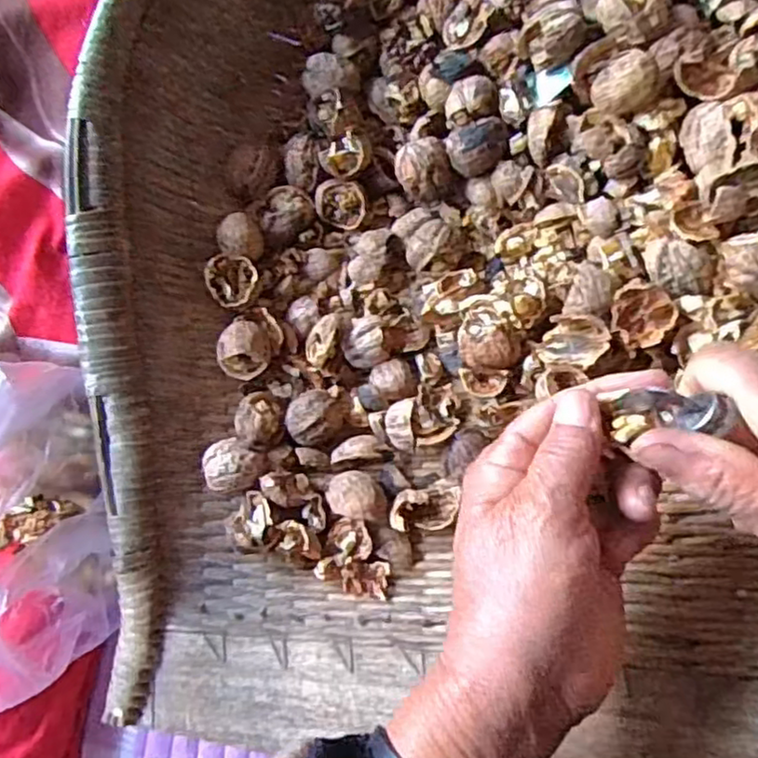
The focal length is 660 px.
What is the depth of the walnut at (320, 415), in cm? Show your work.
Opposite edges: (284, 417), (347, 417)
True size ≈ 3.6 cm
Apparent size = 347 - 284 = 63 px
Distance from the camera = focal length · true size / apparent size = 660 · 3.6 / 63 = 37.7 cm
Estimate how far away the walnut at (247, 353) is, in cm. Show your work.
Opposite edges: (244, 318), (244, 381)
True size ≈ 3.7 cm
Apparent size = 381 - 318 = 63 px
Distance from the camera = focal length · true size / apparent size = 660 · 3.7 / 63 = 38.8 cm
